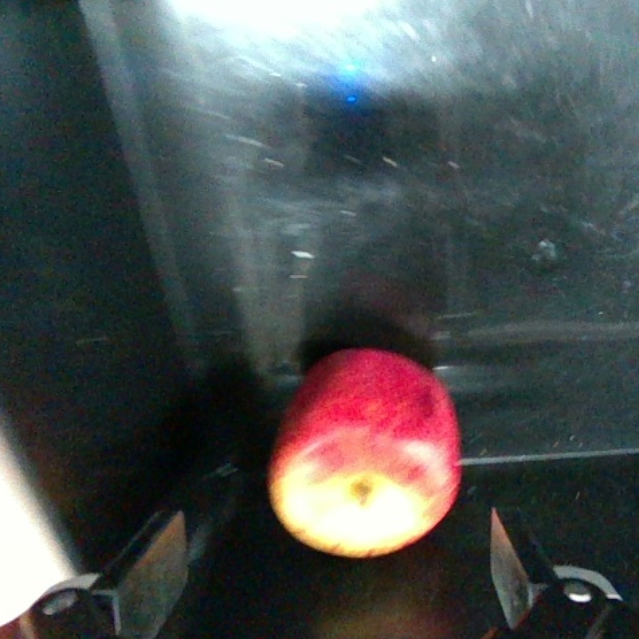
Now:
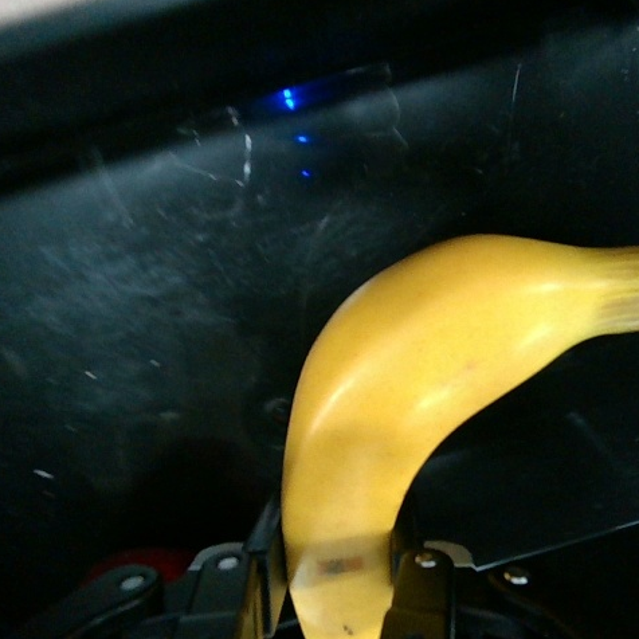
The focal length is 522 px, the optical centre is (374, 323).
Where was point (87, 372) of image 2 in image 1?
[386, 159]
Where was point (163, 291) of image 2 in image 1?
[494, 90]
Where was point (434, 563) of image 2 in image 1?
on the gripper
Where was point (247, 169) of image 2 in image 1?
out of view
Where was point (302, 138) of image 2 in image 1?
out of view
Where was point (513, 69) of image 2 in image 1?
out of view
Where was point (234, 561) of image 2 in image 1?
on the gripper
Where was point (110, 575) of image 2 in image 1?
on the gripper
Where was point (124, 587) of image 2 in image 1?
on the gripper
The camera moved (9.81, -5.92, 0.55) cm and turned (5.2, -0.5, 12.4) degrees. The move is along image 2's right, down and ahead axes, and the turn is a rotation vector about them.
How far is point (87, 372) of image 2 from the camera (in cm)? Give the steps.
In image 1: (386, 159)
Lens distortion: small
With the camera's turn undone = (386, 159) rotated by (-5.2, 0.5, -12.4) degrees = (361, 210)
Disparity in x = 361 - 87 = 274 px
Pixels from centre = 361 - 374 = -13 px
Depth = (focal length × move right - pixels from centre × move ahead) / disparity = (522 × 9.81 - (-13) × 0.55) / 274 = (5120.82 - (-7.15)) / 274 = 5127.97 / 274 = 18.7 cm
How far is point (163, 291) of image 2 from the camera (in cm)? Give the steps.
In image 1: (494, 90)
Lens distortion: small
With the camera's turn undone = (494, 90) rotated by (-5.2, 0.5, -12.4) degrees = (448, 124)
Disparity in x = 448 - 163 = 285 px
Pixels from centre = 448 - 374 = 74 px
Depth = (focal length × move right - pixels from centre × move ahead) / disparity = (522 × 9.81 - 74 × 0.55) / 285 = (5120.82 - 40.7) / 285 = 5080.12 / 285 = 17.8 cm
